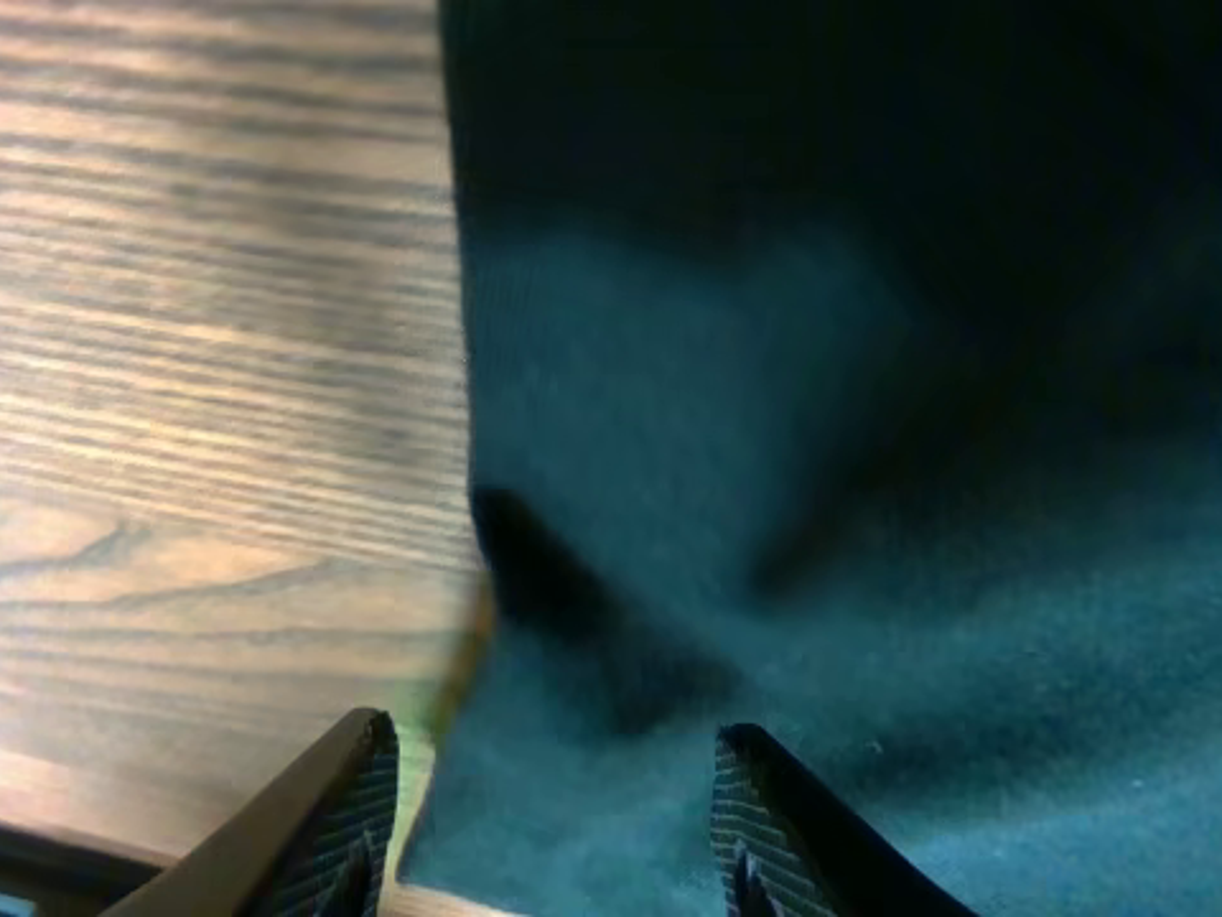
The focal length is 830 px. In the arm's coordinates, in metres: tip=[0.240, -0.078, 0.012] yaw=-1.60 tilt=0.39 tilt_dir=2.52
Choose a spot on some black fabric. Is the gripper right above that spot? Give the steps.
Black fabric: at (917, 258)
Where the gripper would land: (590, 603)
Gap right in the image ≈ 0.025 m
Gap up in the image ≈ 0.057 m
Image right, in the arm's axes = (cos(yaw), sin(yaw)) = (cos(-1.60), sin(-1.60)) = (-0.029, -1.000)
Image up, in the arm's axes = (-sin(yaw), cos(yaw)) = (1.000, -0.029)
Move = gap right * image right + gap up * image up = 0.025 * (-0.029, -1.000) + 0.057 * (1.000, -0.029) = (0.056, -0.027) m
Goal = tip + move = (0.240, -0.078) + (0.056, -0.027) = (0.296, -0.105) m
Distance to move = sqrt(0.056^2 + (-0.027)^2) = 0.062 m
Lined up (within 0.02 m)? 0.062 >= 0.02, so no
